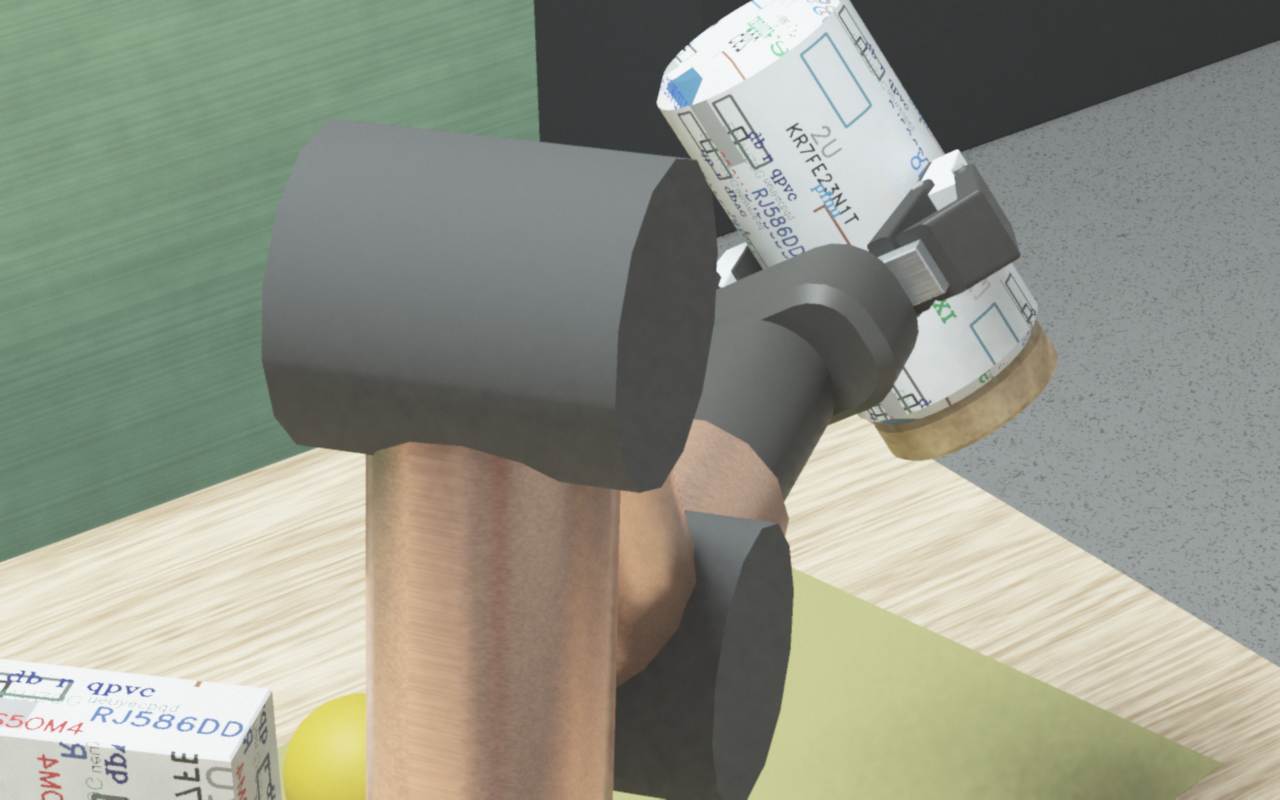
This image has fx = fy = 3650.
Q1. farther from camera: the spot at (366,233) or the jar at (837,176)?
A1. jar at (837,176)

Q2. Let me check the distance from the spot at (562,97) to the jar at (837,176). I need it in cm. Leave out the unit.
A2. 226

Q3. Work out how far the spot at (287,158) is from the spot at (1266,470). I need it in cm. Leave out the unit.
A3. 140

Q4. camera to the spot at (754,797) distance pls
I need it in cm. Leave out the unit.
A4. 132

